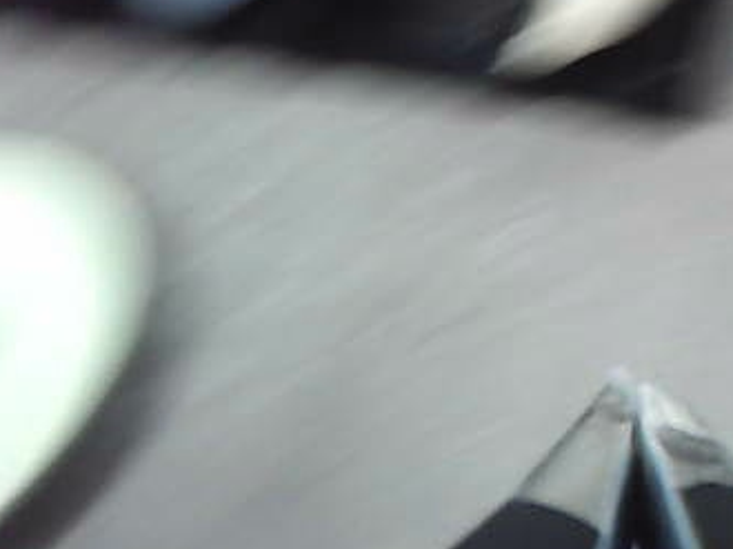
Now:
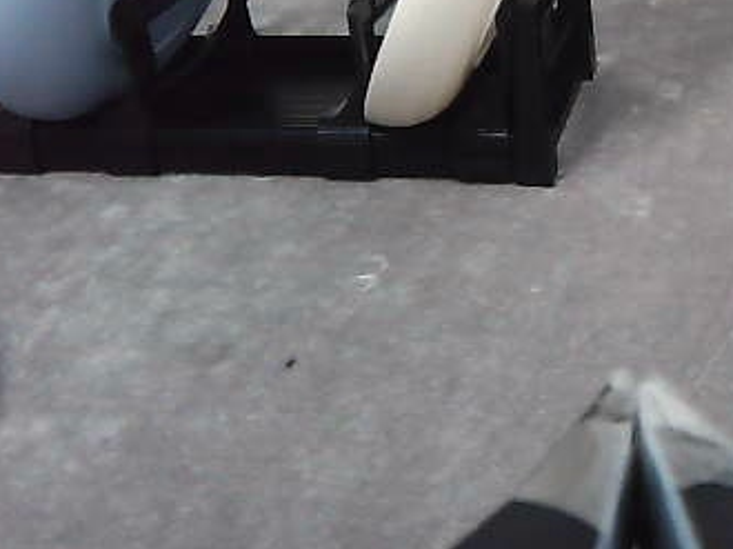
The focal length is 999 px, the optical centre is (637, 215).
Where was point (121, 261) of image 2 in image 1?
[296, 163]
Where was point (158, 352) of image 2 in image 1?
[339, 277]
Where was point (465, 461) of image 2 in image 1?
hidden
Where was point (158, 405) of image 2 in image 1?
[343, 339]
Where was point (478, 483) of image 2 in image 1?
hidden
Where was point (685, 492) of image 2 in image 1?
on the gripper
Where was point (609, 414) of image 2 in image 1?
on the gripper
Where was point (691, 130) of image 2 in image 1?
out of view
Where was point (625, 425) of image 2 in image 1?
on the gripper
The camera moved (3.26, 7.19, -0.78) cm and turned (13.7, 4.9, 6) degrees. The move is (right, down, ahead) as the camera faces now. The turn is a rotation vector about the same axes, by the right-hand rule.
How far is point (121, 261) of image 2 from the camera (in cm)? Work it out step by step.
Match in image 1: (296, 163)
Lens distortion: small
Without the rotation = (296, 163) rotated by (-13.7, -4.9, -6) degrees = (198, 449)
Disparity in y = 449 − 261 = 188 px
Pixels from centre = 449 − 215 = 234 px
Depth = (focal length × move down − pixels from centre × move ahead) / disparity = (999 × 7.19 − 234 × (-0.78)) / 188 = (7182.81 − (-182.52)) / 188 = 7365.33 / 188 = 39.2 cm
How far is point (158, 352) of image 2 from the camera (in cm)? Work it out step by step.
Match in image 1: (339, 277)
Lens distortion: small
Without the rotation = (339, 277) rotated by (-13.7, -4.9, -6) degrees = (247, 570)
Disparity in y = 570 − 352 = 218 px
Pixels from centre = 570 − 215 = 355 px
Depth = (focal length × move down − pixels from centre × move ahead) / disparity = (999 × 7.19 − 355 × (-0.78)) / 218 = (7182.81 − (-276.9)) / 218 = 7459.71 / 218 = 34.2 cm
